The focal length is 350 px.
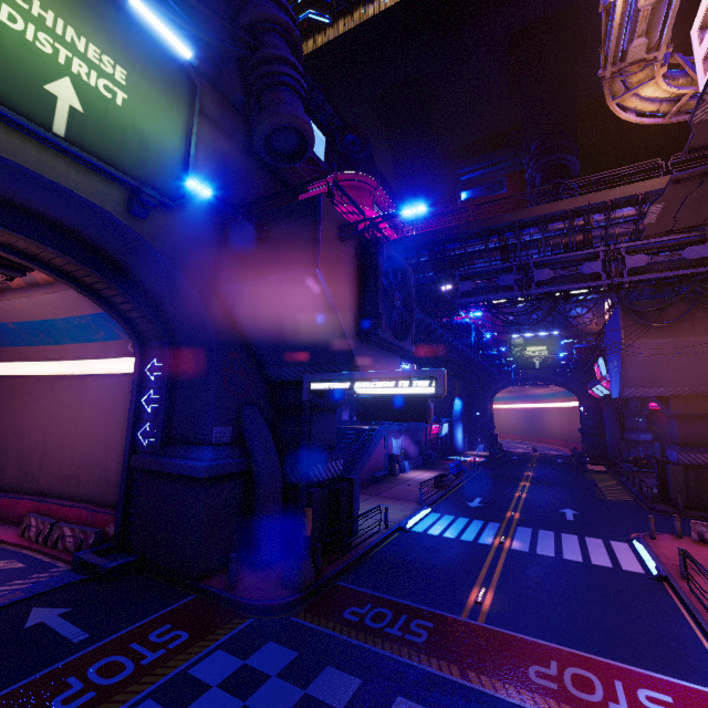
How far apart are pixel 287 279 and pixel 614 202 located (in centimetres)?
2099

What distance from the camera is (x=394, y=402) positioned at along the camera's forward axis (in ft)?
37.4

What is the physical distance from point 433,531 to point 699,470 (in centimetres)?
1921

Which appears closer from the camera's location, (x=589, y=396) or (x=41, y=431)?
(x=41, y=431)

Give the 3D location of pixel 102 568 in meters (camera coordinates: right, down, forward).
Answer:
(-9.03, 7.68, 12.70)

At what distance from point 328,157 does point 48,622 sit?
55.5 meters

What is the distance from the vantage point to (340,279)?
12984mm

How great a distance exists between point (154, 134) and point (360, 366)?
1056 cm

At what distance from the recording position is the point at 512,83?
6712 centimetres

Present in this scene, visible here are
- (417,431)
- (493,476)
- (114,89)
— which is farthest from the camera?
(417,431)

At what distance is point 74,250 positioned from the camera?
1225 cm

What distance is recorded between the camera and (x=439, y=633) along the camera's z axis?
9930 millimetres

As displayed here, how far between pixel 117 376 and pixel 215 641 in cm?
1341

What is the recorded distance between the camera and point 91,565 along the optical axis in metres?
13.0

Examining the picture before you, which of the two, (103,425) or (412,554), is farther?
(103,425)

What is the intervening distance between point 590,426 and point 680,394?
2911cm

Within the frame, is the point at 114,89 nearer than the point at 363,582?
Yes

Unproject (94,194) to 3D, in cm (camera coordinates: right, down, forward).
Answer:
(-774, -477, 1056)

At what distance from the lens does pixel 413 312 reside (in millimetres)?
17078

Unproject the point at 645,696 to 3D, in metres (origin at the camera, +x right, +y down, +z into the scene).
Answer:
(6.45, 7.57, 7.83)

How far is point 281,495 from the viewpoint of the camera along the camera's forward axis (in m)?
14.4

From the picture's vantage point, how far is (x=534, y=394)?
75750mm

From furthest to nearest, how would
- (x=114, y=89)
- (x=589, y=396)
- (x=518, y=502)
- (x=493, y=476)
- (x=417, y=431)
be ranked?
(x=589, y=396) → (x=417, y=431) → (x=493, y=476) → (x=518, y=502) → (x=114, y=89)
